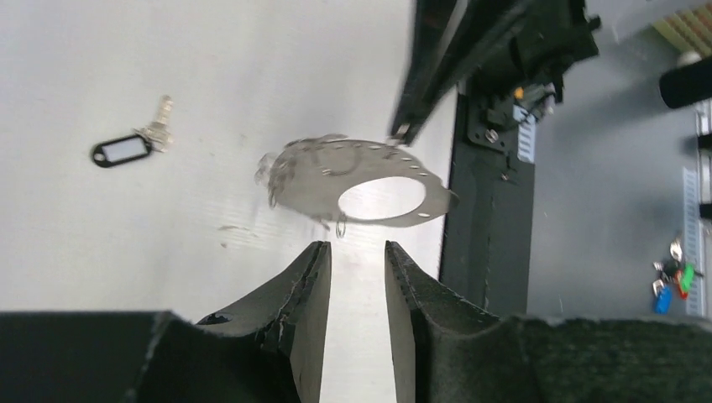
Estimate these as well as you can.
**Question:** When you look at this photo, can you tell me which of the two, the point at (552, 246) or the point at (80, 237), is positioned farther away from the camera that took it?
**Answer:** Farther: the point at (552, 246)

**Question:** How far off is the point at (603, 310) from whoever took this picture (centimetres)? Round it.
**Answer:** I'd estimate 51 cm.

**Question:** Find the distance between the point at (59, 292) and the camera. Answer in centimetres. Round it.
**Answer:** Depth: 29 cm.

